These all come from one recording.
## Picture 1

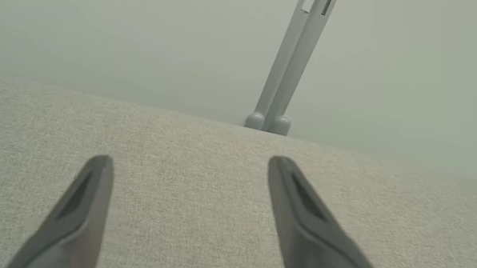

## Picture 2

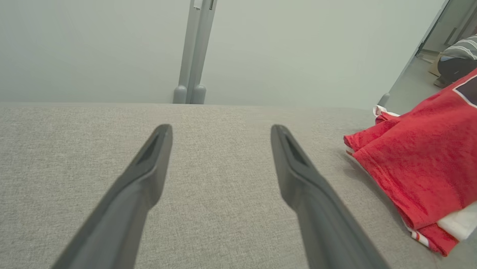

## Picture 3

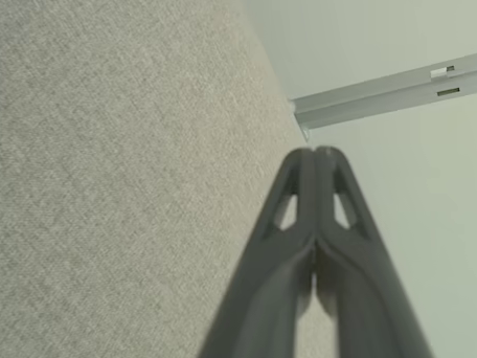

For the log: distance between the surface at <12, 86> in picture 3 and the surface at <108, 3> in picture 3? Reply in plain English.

I'd say 7.7 centimeters.

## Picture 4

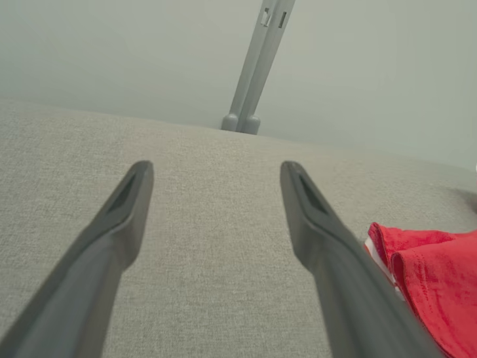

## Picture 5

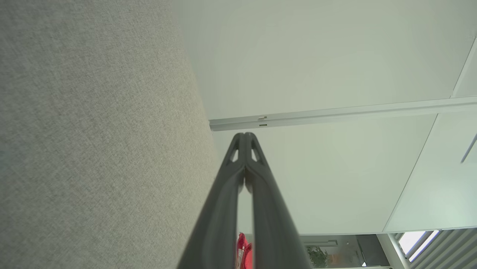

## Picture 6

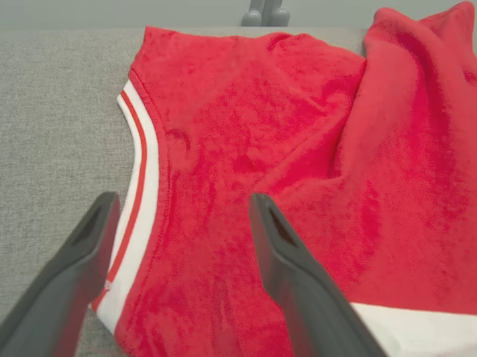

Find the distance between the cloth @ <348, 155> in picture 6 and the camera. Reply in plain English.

Roughly 19.7 centimeters from the viewpoint.

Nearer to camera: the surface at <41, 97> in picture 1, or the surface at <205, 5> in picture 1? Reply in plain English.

The surface at <41, 97> in picture 1 is closer to the camera.

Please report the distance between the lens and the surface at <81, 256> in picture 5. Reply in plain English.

Its depth is about 12.7 centimeters.

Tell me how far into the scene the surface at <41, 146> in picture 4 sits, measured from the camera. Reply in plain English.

Estimated at 30.6 centimeters.

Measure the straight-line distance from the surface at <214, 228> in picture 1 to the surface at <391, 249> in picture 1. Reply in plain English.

They're about 16.8 centimeters apart.

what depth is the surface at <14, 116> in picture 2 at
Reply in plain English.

The depth is 26.9 centimeters.

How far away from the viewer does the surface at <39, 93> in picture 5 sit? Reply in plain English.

Its depth is about 11.1 centimeters.

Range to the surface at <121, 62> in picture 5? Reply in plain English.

Depth: 18.4 centimeters.

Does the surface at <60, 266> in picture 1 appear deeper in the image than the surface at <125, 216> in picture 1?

Nope

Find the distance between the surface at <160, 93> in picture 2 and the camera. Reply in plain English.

Somewhere near 70.1 centimeters.

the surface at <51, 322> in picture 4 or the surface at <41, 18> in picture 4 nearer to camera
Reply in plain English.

the surface at <51, 322> in picture 4

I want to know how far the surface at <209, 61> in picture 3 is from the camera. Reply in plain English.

That's 31.9 centimeters.

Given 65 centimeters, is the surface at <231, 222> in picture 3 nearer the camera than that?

Yep

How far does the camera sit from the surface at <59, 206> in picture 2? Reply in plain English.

Roughly 20.4 centimeters from the viewpoint.

